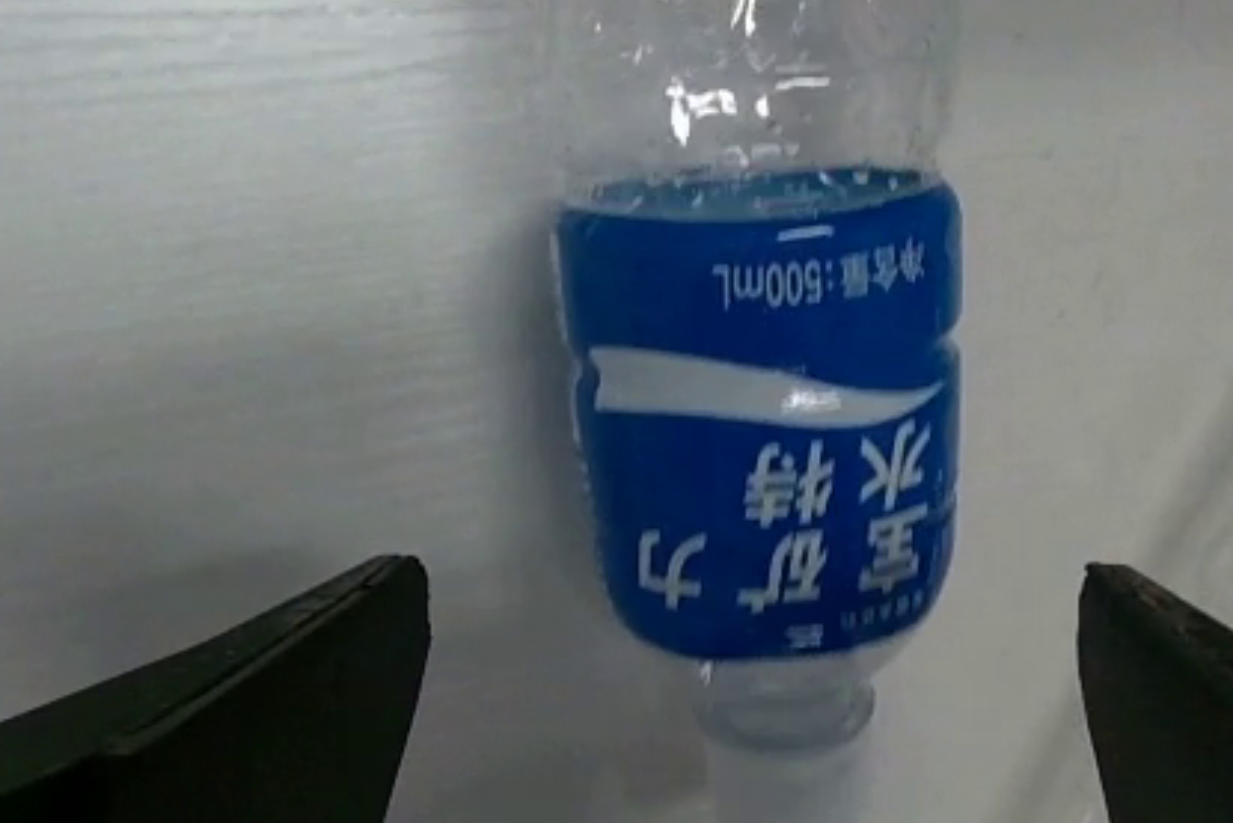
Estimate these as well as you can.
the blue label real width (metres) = 0.057
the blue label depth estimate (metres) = 0.159
